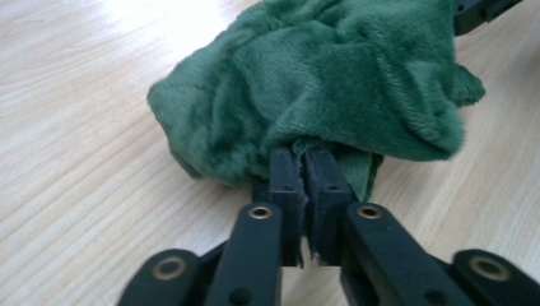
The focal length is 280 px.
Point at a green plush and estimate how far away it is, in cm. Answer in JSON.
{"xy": [333, 74], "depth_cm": 11.0}
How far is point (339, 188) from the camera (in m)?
0.080
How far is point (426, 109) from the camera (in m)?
0.092
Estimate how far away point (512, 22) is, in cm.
22.8
